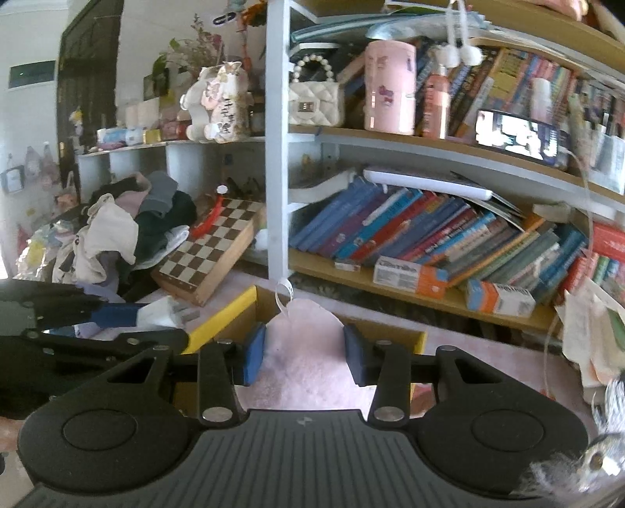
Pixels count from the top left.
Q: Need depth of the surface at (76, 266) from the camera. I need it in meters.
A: ~0.491 meters
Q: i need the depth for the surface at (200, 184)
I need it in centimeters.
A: ~89.8 centimeters
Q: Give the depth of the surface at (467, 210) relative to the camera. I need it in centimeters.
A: ~48.3 centimeters
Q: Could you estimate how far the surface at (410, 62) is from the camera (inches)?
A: ~14.4 inches
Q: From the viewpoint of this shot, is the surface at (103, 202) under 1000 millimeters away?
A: yes
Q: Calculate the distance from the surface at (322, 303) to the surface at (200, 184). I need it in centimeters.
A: ~59.9 centimeters
